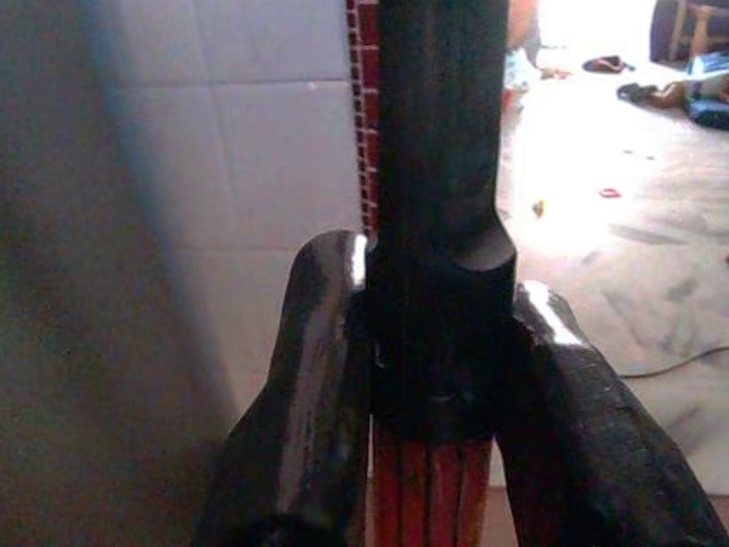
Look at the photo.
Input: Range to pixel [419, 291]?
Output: 3.0 inches
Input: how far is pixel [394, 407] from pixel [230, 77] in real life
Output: 29.0 inches
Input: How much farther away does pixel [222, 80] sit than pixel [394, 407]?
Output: 26.3 inches
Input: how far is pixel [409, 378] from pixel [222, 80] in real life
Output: 29.3 inches
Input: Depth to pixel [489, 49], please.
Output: 2.7 inches
